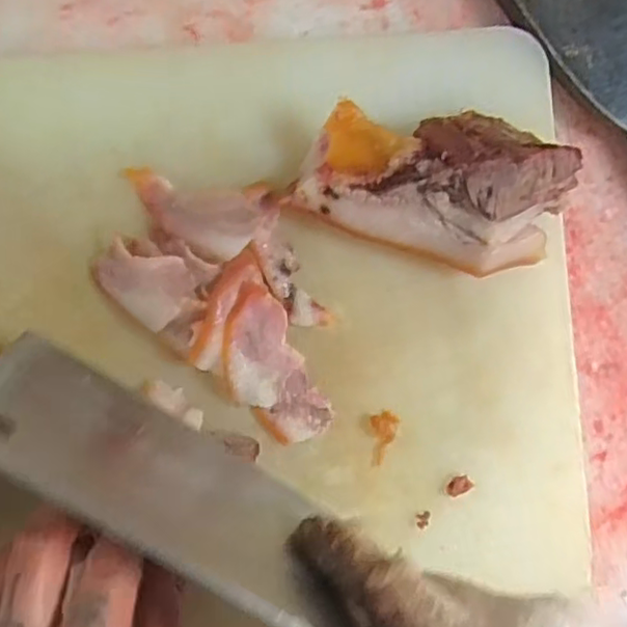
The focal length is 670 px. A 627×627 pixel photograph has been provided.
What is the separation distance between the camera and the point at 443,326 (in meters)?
0.355

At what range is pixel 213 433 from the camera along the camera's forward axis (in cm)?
33.6

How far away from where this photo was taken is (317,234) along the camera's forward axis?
0.342 m

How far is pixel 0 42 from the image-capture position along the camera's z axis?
33.3 cm

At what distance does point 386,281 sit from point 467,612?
0.168 m

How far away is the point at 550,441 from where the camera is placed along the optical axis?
367 mm

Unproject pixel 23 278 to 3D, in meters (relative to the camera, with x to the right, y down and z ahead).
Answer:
(-0.140, -0.017, 0.322)

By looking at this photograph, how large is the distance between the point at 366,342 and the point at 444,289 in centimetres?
5.0

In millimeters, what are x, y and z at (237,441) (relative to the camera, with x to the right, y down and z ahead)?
(-38, 64, 333)

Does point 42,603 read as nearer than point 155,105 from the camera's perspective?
Yes

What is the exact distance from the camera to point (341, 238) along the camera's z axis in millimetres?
344

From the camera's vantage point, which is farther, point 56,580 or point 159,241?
point 159,241

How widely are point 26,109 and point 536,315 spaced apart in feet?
0.912

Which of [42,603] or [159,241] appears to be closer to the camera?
[42,603]

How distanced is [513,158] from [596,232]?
0.388 ft

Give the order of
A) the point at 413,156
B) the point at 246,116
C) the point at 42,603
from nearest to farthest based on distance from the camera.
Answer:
the point at 42,603, the point at 413,156, the point at 246,116

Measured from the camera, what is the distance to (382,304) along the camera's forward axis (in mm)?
351

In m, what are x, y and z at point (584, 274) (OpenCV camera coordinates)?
(0.159, -0.023, 0.392)

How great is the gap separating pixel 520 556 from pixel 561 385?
96 mm

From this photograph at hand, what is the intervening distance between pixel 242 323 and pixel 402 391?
0.097 meters

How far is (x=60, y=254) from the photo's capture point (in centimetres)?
32.3

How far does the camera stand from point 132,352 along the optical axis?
1.083ft

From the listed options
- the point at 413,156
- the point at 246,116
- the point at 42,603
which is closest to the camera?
the point at 42,603
